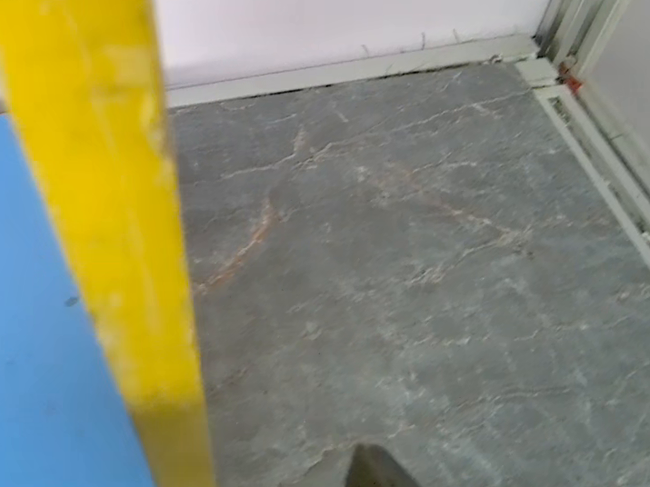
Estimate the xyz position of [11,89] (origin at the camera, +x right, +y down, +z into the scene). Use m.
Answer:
(-0.027, -0.012, 0.047)

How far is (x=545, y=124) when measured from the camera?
1.691 ft

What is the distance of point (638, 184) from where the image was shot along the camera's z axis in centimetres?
54.4

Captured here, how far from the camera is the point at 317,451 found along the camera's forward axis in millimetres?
375

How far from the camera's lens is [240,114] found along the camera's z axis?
492mm

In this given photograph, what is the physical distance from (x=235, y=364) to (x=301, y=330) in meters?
0.046

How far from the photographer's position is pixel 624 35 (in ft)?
1.814

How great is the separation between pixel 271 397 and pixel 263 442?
0.025 metres

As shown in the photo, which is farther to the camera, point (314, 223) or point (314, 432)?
point (314, 223)

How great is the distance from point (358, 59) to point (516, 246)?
19.6 centimetres

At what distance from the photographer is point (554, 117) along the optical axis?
1.742 ft

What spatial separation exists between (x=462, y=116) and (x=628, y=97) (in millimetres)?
141

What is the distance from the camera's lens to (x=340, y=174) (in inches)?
18.58

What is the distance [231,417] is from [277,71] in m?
0.288

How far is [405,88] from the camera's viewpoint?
52.2 cm

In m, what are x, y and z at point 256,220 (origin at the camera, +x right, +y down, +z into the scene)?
(-0.049, -0.016, 0.445)

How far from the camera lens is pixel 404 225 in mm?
457

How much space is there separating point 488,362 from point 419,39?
274 mm

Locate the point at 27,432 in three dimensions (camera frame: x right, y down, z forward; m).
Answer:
(-0.107, 0.066, 0.216)
